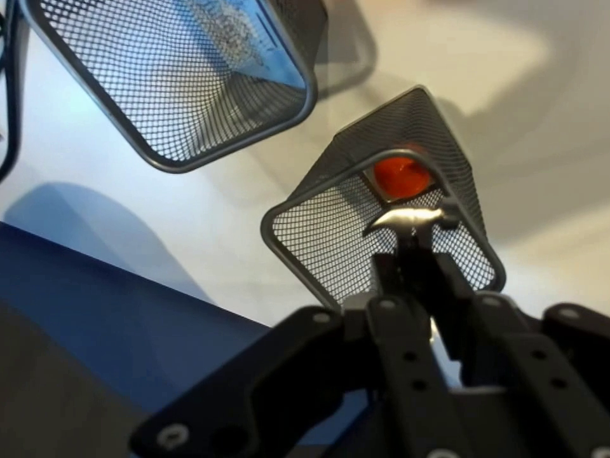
is the camera less than 20 centimeters away from the spot at (121, 374)
Answer:
No.
What's the z-distance of the gray pen holder near (325, 248) from the camera? (in cm)
Answer:
Approx. 26.8 centimeters.
Farther one, the spot at (396, 391) or the spot at (528, 180)?
Answer:
The spot at (528, 180).
